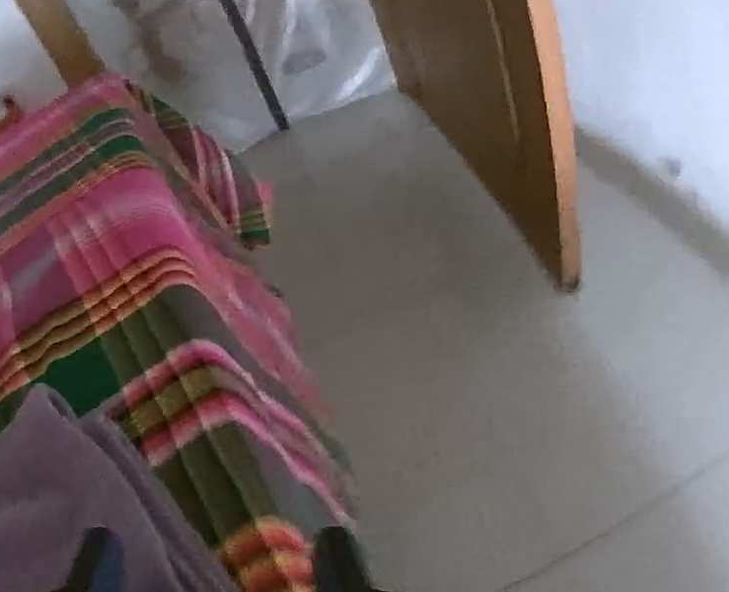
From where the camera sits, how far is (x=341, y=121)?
183.0 cm

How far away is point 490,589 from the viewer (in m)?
0.766

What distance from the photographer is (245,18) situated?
1.628 meters

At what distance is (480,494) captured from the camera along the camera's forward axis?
876 mm

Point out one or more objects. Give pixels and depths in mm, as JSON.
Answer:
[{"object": "open wooden door", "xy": [473, 4], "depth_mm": 967}]

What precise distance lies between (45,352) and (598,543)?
0.791m

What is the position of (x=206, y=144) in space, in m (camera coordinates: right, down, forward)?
(-0.167, -0.171, 0.645)

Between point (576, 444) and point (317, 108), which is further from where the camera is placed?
point (317, 108)

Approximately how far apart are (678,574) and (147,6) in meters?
1.737

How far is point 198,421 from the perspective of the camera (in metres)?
0.176

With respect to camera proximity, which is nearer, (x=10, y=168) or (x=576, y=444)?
(x=10, y=168)

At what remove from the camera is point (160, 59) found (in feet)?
5.200

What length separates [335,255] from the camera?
136.5 centimetres

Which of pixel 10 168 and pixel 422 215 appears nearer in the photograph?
pixel 10 168

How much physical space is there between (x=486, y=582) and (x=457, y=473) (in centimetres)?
18.7

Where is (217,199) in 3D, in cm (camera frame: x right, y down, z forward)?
(-15.7, -10.7, 65.0)

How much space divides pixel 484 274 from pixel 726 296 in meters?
0.491

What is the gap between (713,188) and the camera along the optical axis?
100.9 centimetres
